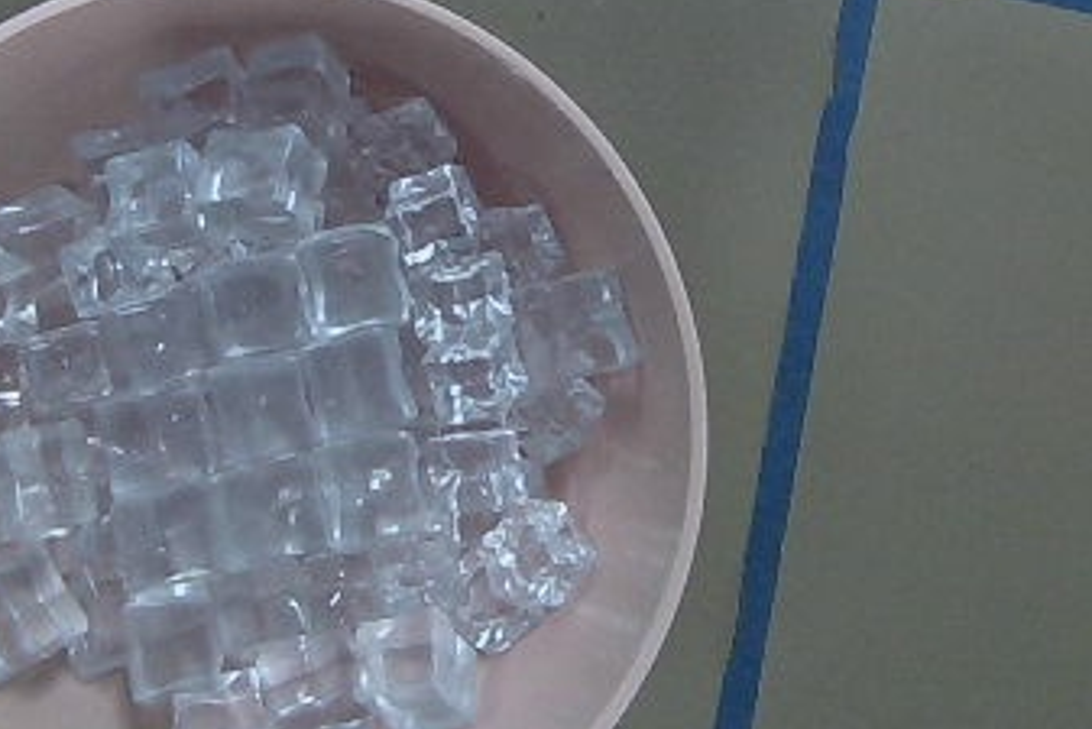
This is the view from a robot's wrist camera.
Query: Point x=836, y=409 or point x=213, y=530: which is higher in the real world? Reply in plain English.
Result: Point x=213, y=530 is higher.
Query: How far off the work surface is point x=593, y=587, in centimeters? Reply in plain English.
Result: Its height is 5.7 cm.
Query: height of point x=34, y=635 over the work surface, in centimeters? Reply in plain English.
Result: It's 4.5 cm up.
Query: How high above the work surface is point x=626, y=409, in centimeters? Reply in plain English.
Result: Its height is 6.0 cm.
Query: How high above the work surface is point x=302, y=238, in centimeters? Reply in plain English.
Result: It's 6.2 cm up.
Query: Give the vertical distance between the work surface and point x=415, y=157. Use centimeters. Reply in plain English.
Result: Its height is 4.9 cm.
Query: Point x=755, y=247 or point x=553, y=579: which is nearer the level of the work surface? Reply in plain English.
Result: Point x=755, y=247 is lower.
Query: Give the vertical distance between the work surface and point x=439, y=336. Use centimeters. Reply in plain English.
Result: Its height is 5.5 cm.
